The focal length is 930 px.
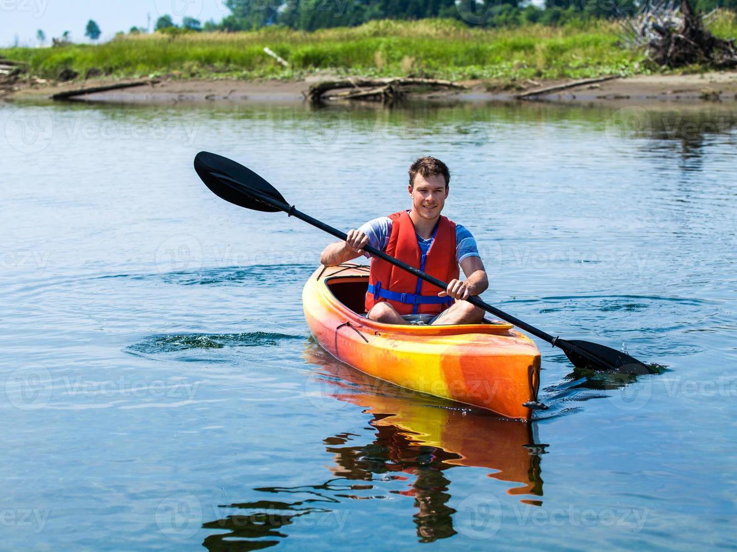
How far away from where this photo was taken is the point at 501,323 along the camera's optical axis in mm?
5274

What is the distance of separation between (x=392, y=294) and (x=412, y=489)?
180cm

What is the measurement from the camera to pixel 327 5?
62.3 m

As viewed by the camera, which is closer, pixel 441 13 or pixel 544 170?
pixel 544 170

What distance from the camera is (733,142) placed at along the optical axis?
52.1 ft

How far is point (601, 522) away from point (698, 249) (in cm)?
559

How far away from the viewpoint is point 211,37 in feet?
113

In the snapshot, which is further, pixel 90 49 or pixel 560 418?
pixel 90 49

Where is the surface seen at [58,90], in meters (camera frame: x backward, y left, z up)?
(-29.69, 9.90, 5.91)

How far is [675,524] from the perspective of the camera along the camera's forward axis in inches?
144

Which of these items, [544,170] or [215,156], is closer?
[215,156]

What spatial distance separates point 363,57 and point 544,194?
726 inches

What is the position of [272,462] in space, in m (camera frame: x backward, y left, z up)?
(-4.32, 0.45, -0.87)

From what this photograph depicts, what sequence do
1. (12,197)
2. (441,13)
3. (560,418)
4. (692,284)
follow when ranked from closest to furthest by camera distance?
(560,418) → (692,284) → (12,197) → (441,13)

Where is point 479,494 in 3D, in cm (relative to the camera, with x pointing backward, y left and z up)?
(-397, -47, -94)

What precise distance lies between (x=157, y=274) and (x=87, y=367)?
2.45m

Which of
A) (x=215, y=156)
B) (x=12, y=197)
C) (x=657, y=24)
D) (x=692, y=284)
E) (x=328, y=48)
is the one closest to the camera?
(x=215, y=156)

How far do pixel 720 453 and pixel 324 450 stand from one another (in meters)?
1.86

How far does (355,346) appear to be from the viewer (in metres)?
5.60

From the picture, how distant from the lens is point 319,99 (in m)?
25.6

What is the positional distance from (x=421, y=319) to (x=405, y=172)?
8.03m

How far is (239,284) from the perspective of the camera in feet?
25.7

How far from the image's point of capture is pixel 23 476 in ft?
13.8
